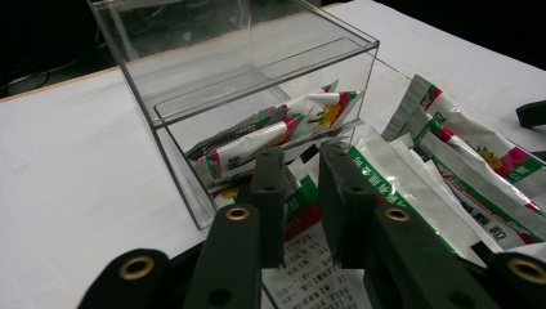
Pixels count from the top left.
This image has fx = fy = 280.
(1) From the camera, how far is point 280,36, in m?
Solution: about 0.286 meters
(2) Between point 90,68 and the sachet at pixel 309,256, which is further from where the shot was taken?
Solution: point 90,68
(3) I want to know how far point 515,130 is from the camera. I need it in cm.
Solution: about 29.3 centimeters
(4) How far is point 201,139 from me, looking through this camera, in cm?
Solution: about 15.3 centimeters
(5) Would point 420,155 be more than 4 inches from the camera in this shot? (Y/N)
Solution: Y
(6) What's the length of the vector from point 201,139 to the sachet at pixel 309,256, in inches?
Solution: about 3.5 inches
